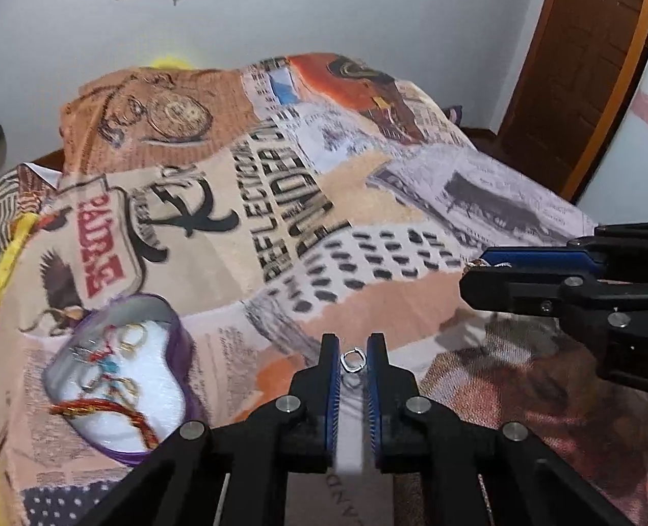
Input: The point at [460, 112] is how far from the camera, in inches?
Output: about 56.5 in
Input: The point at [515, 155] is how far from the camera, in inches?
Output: about 69.2 in
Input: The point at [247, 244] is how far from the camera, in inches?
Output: about 9.5 in
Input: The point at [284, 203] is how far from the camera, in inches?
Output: about 10.7 in
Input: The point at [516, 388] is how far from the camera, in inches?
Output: about 5.0 in
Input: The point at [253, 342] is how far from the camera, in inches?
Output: about 6.8 in
